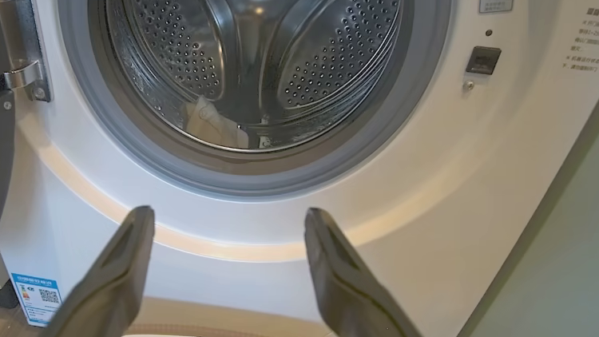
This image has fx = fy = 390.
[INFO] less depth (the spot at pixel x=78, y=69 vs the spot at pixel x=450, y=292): the spot at pixel x=78, y=69
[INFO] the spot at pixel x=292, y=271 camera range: 18.1 inches
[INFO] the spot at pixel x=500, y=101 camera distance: 14.1 inches
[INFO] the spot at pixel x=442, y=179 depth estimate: 15.7 inches
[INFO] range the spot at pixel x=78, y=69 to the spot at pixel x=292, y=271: 12.4 inches
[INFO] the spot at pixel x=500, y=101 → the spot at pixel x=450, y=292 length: 9.0 inches
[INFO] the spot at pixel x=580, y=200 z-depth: 16.0 inches
